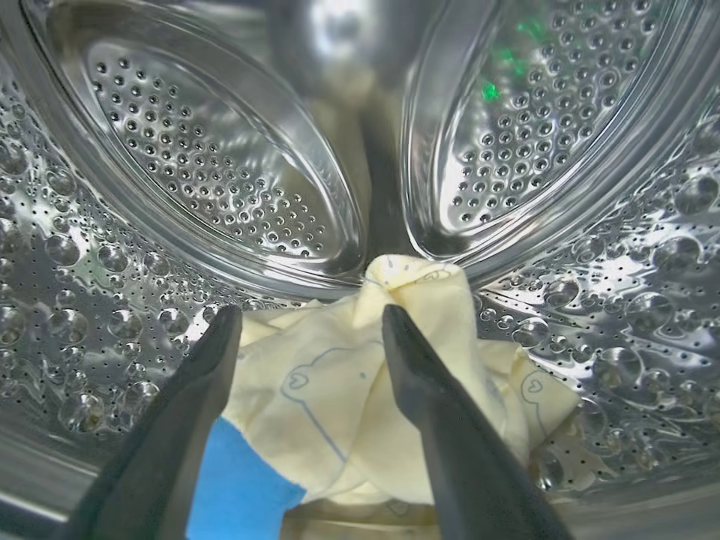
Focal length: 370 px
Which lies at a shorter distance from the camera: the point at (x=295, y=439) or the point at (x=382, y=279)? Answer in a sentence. The point at (x=295, y=439) is nearer.
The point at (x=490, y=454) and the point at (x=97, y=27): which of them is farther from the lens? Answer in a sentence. That would be the point at (x=97, y=27).
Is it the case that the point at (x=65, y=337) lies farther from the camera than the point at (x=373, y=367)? Yep
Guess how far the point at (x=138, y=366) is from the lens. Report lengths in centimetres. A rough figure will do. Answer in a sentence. It's 24cm away.
